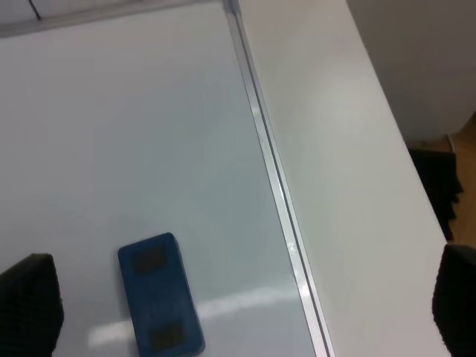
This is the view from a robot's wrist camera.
Only counting the approach direction, the eraser at (159, 293) is forward of the fingertip plane by 239mm.
Measured sideways from the fingers, the position of the eraser at (159, 293) is 73mm to the left.
